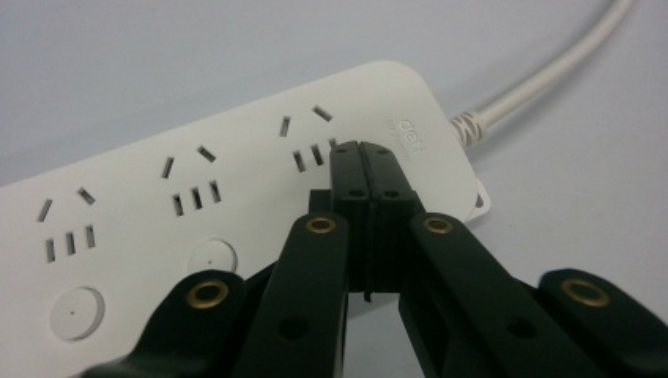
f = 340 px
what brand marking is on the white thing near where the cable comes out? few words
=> Embossed "deli" logo
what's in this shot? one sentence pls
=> A closed black gripper is in front of a white power strip with a white cord, lying on a plain pale surface.
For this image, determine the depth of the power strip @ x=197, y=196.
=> about 119 mm
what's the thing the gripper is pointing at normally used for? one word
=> Power
